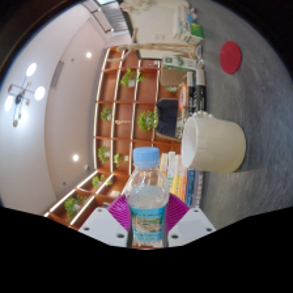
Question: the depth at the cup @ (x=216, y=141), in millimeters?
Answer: I'd estimate 125 mm.

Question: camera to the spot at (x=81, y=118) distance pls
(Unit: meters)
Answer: 2.106 m, roughly.

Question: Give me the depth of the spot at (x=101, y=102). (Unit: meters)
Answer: 2.303 m from the camera.

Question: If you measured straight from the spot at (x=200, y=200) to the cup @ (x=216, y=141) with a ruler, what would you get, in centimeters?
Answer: Approximately 19.4 cm.

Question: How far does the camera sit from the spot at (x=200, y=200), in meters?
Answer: 0.244 m or so.

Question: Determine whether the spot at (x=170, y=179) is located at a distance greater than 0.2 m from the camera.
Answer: yes

